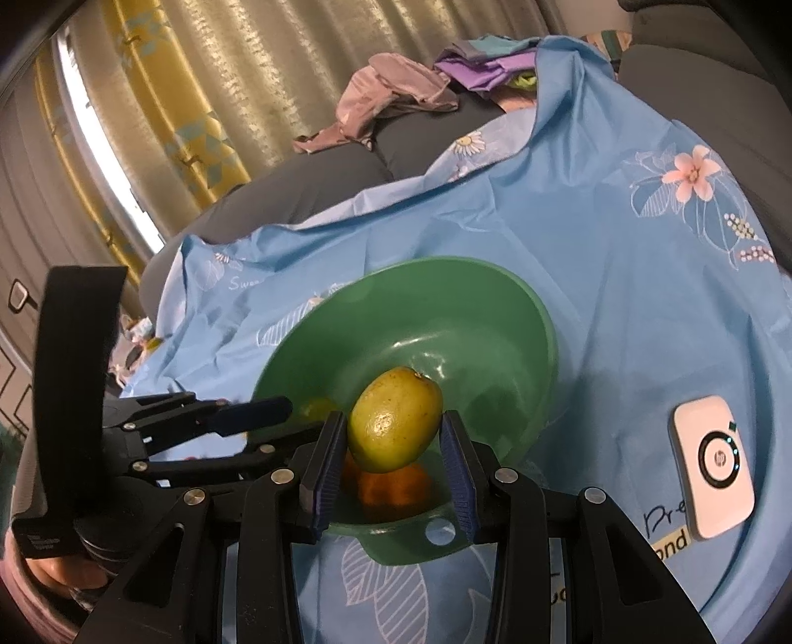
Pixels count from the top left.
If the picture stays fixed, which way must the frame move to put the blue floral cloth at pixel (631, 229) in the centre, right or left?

Right

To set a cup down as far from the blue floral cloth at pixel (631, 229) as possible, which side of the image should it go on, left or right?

Left

